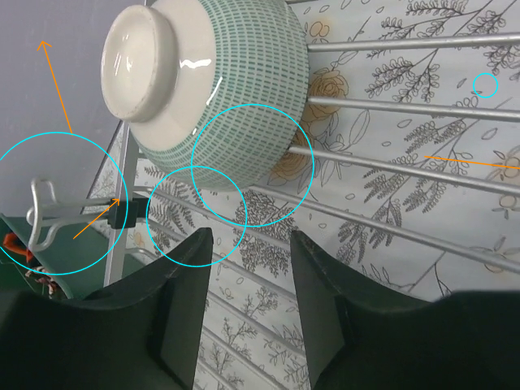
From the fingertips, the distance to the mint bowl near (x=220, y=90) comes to 7 centimeters.
